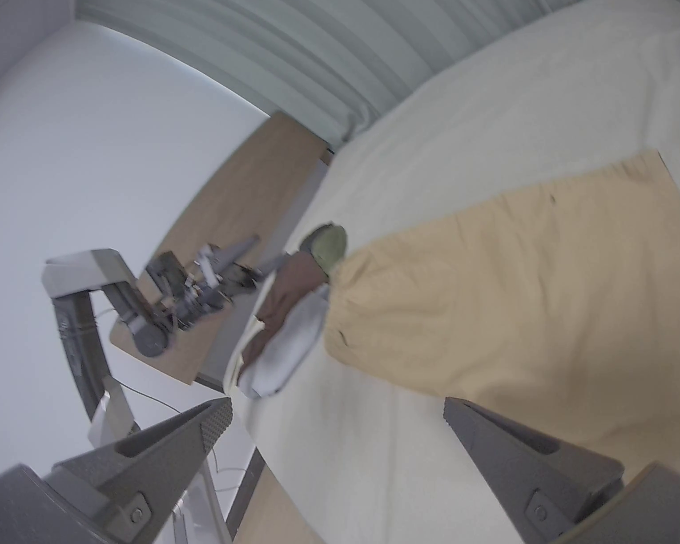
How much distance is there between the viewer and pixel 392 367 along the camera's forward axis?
0.750 feet

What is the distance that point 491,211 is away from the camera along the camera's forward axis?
0.716 ft

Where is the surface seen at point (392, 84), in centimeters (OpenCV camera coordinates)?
(25.9, -93.6, 95.9)

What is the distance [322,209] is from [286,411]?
728mm

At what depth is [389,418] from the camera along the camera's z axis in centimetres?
23.3

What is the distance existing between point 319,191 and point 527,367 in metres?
1.14

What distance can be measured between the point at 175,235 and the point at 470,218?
105.0 cm

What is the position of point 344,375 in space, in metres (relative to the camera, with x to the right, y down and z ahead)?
(0.006, 0.157, 0.332)

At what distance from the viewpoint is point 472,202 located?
11.93 inches

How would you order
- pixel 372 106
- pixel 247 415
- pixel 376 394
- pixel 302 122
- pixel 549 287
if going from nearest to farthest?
pixel 549 287 → pixel 376 394 → pixel 247 415 → pixel 372 106 → pixel 302 122

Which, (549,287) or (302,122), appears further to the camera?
(302,122)

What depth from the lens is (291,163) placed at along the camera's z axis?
122.3 cm

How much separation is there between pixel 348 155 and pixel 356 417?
112.8 centimetres

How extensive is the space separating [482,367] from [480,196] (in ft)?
0.81

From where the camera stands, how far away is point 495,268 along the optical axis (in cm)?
19.9

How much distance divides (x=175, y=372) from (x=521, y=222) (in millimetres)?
1090

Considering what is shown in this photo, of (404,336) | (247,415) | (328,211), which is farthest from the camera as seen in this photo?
(328,211)

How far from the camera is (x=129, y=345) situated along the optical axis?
2.179ft

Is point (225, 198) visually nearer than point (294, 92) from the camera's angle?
Yes

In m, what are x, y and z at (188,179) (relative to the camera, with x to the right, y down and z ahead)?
(-0.734, -0.458, 0.966)

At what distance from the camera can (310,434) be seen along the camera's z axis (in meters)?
0.31

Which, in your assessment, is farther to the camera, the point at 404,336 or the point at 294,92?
the point at 294,92

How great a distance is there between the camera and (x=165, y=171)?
0.91 m
